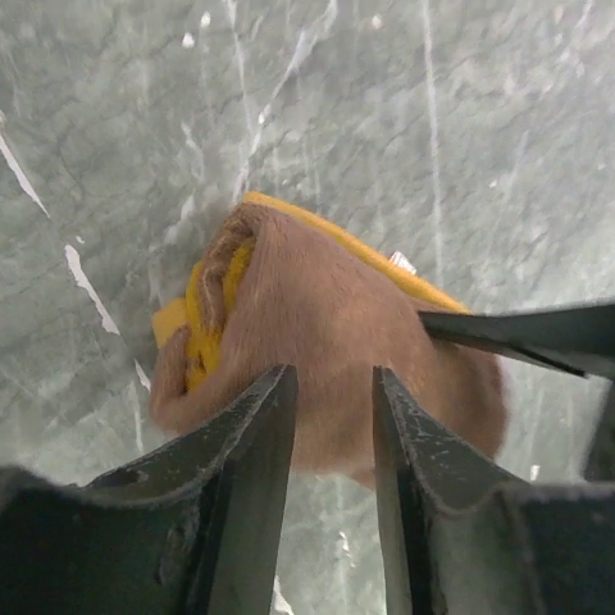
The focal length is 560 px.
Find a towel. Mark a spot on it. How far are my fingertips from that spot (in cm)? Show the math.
Where the fingertips would meet: at (331, 376), depth ≈ 14.9 cm
Towel: at (301, 300), depth ≈ 15.9 cm
Forward = object depth - fingertip depth = 15.9 - 14.9 = 1.0 cm
Right of the fingertips ≈ -0.9 cm
Down from the fingertips ≈ -2.0 cm
Total distance = √(forward² + right² + down²) = √(1.0² + (-0.9)² + (-2.0)²) = 2.4 cm
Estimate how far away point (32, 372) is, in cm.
15.9
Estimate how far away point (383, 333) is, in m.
0.177
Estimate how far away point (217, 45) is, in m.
0.192
